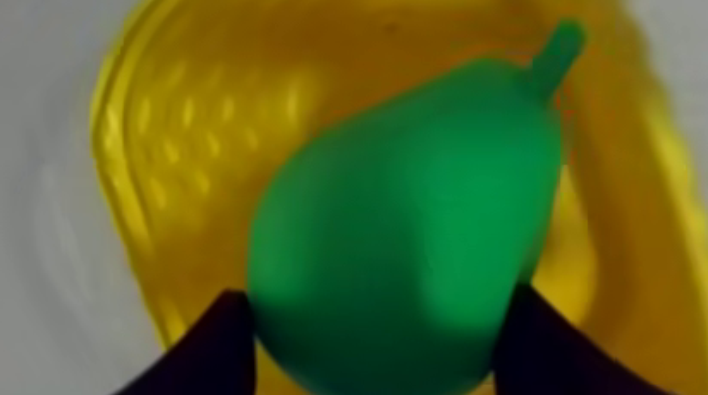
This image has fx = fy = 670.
Input: Can you tell how far the yellow basket located at (305, 23) is from the camera, in m?
Output: About 0.302 m.
Input: Kindly provide the distance between the yellow basket located at (305, 23) and the surface at (21, 134). I need it in m.
Output: Close to 0.245 m.
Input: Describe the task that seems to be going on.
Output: moving a pear into or out of a basket
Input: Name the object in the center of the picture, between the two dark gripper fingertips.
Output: a green toy pear
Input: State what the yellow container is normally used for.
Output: holding or storing items
